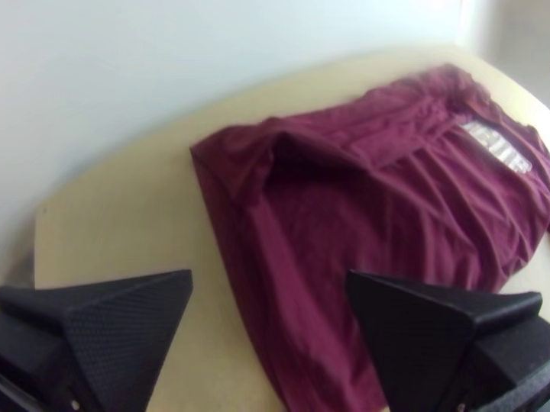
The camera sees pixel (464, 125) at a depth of 342mm.
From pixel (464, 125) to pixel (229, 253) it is 413mm.
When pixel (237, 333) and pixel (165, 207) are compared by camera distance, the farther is pixel (165, 207).
